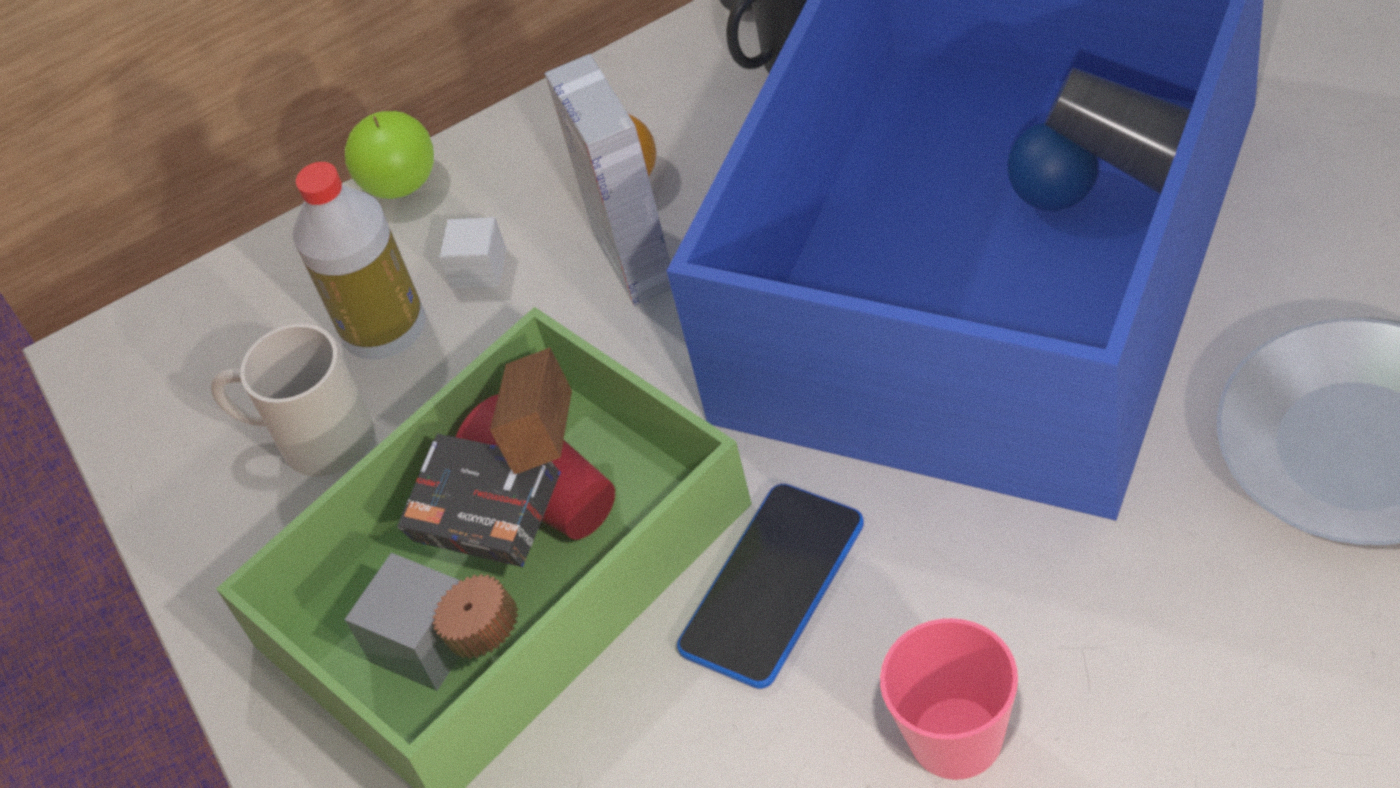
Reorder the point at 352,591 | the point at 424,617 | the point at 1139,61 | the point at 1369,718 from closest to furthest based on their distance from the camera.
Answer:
the point at 1369,718
the point at 424,617
the point at 352,591
the point at 1139,61

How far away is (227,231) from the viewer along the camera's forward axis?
1926 millimetres

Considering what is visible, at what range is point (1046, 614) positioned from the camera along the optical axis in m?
1.306

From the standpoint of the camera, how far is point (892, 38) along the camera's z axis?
5.329ft

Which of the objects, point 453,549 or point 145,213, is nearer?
point 453,549

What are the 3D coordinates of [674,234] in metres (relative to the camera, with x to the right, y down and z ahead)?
(-0.020, -0.125, 1.564)

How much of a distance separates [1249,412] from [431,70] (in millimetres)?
907

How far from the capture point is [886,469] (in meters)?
1.396

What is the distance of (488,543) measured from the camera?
1.321 m

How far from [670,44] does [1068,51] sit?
34.1 centimetres

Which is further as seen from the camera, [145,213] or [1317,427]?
[145,213]

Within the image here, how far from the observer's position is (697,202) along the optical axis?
158.1 cm

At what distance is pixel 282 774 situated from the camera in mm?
1326

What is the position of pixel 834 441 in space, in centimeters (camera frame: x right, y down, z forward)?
(9.4, 3.3, 139.8)

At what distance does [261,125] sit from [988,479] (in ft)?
2.771

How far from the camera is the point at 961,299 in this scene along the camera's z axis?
147.4 cm

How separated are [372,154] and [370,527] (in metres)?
0.335
